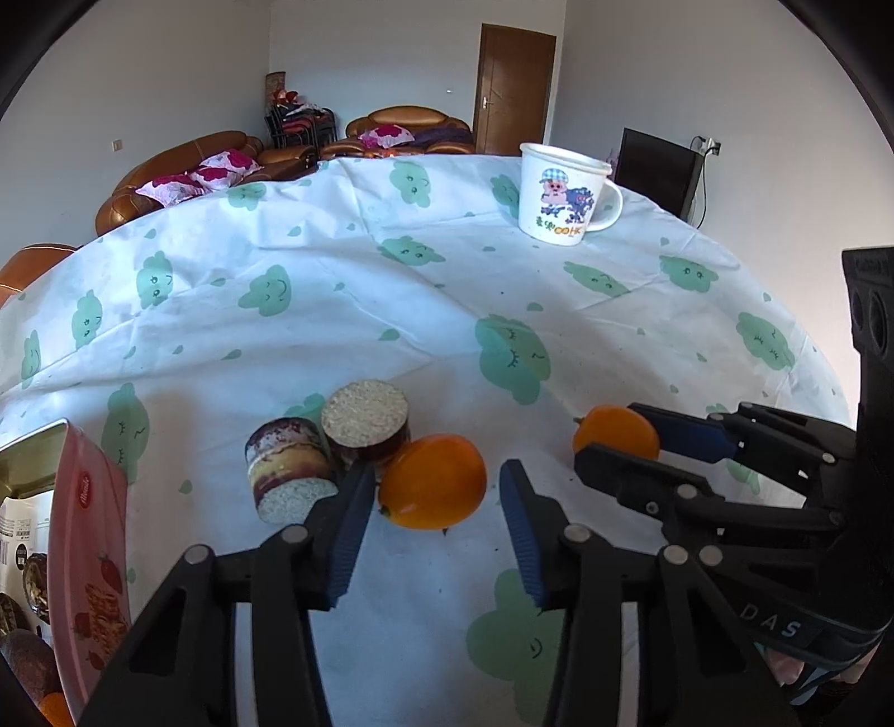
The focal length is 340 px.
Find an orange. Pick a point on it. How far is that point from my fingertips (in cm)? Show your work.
Where the fingertips would meet: pixel (436, 471), depth: about 13.1 cm
Orange: pixel (433, 485), depth: about 10.6 cm
Ahead = object depth - fingertip depth = 10.6 - 13.1 = -2.5 cm
Right of the fingertips: about -0.1 cm
Down from the fingertips: about -0.2 cm
Distance = sqrt(ahead^2 + right^2 + down^2) = sqrt((-2.5)^2 + (-0.1)^2 + (-0.2)^2) = 2.5 cm
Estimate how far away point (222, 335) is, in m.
0.199
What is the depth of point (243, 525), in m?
0.118
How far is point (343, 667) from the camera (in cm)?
8.5
